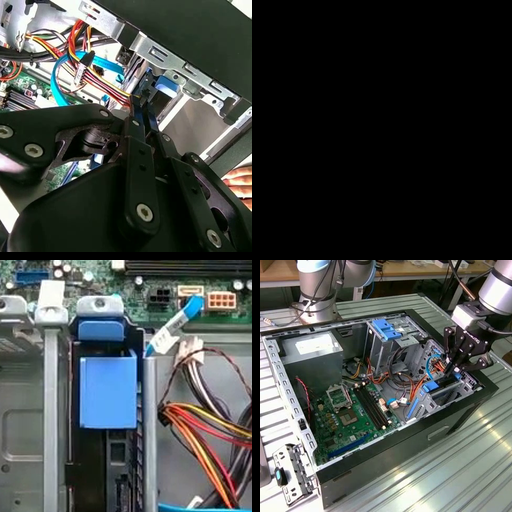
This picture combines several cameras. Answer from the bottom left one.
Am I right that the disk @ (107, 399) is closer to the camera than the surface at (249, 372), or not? Yes
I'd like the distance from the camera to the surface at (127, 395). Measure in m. 0.169 m
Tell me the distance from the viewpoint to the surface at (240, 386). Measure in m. 0.326 m
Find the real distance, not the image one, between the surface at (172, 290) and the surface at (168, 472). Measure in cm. 12.6 cm
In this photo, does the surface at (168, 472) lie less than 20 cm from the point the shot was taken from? No
